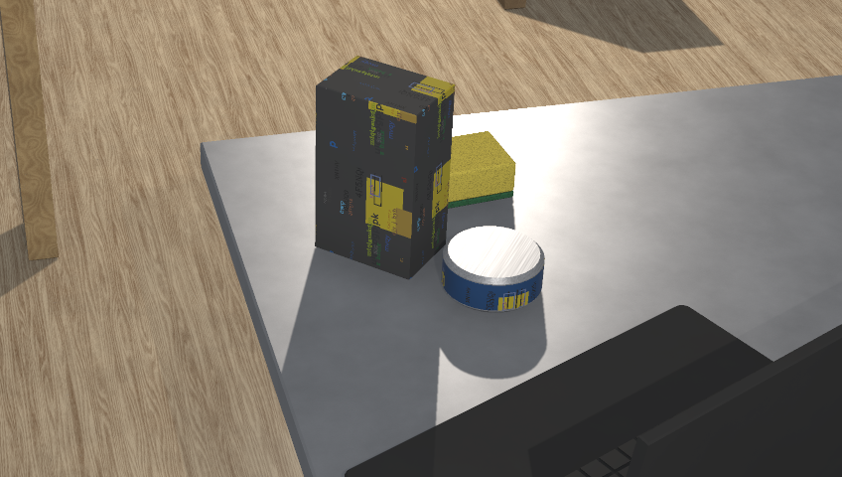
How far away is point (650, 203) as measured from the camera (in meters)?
1.483

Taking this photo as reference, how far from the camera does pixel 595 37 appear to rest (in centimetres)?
356.6

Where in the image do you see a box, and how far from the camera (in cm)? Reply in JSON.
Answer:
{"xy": [382, 165], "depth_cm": 131.8}

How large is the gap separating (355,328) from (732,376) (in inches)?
11.81

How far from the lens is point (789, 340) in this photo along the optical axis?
1316 mm

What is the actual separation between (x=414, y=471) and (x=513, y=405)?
0.350ft

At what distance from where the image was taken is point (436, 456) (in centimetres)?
116.1

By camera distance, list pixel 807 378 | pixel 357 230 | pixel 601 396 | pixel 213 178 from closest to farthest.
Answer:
1. pixel 807 378
2. pixel 601 396
3. pixel 357 230
4. pixel 213 178

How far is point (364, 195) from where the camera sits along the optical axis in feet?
4.408

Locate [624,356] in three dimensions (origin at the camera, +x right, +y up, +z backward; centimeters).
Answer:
(15.9, -9.2, -126.9)

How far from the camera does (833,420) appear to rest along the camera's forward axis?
3.329ft

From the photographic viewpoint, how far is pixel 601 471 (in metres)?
1.153

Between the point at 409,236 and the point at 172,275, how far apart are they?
1462 millimetres

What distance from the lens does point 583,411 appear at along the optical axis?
1.210m

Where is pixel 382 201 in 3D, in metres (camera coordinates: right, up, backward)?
(-0.032, 0.031, -1.337)

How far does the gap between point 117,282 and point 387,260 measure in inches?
56.55

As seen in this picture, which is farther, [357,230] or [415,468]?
[357,230]

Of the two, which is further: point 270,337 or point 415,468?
point 270,337
